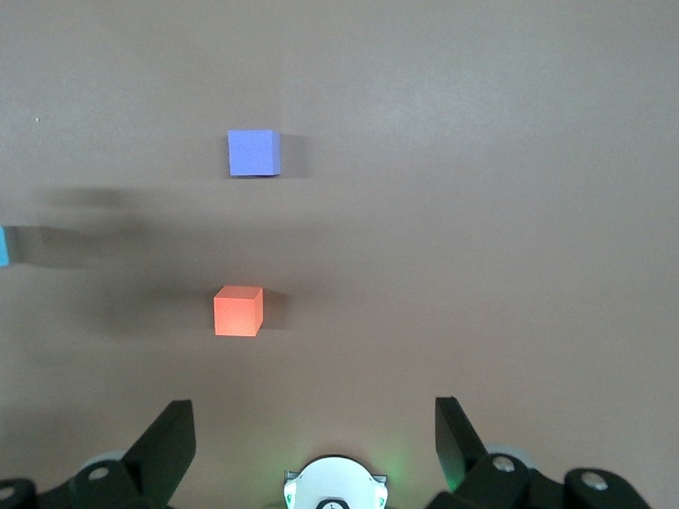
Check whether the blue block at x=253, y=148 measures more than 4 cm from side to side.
yes
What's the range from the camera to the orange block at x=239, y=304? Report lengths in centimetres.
61 cm
